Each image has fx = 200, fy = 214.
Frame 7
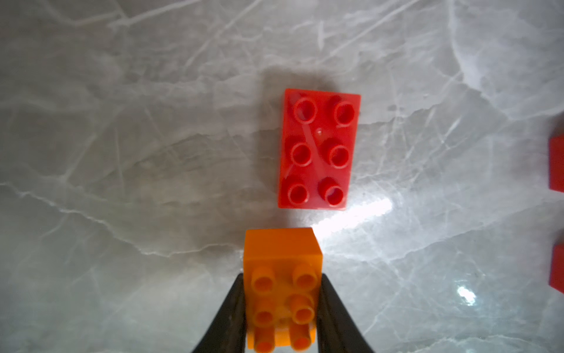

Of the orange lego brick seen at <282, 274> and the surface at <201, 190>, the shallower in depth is the orange lego brick seen at <282, 274>.
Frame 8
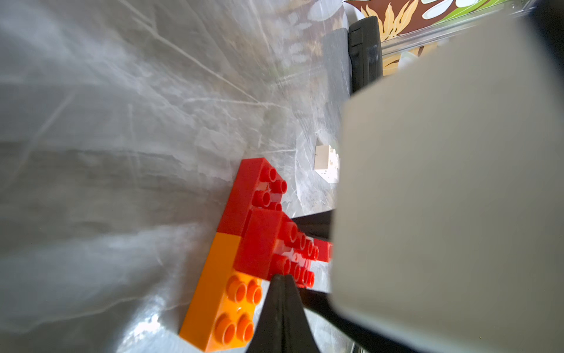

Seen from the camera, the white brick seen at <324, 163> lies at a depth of 254 mm.
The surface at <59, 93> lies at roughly 63 mm from the camera.
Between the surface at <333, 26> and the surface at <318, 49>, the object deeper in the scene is the surface at <333, 26>.
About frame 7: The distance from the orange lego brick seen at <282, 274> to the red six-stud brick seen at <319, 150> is 50 mm.
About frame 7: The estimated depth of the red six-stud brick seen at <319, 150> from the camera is 85 mm.
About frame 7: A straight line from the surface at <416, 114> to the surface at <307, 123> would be 69 mm long.
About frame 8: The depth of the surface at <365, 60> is 466 mm.
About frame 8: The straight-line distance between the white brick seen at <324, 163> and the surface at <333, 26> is 272 mm.
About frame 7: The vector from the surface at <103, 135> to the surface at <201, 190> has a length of 51 mm.
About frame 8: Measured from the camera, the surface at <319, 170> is 259 mm away.
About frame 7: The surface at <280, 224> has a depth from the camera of 112 mm.
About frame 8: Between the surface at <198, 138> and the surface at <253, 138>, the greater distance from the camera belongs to the surface at <253, 138>.
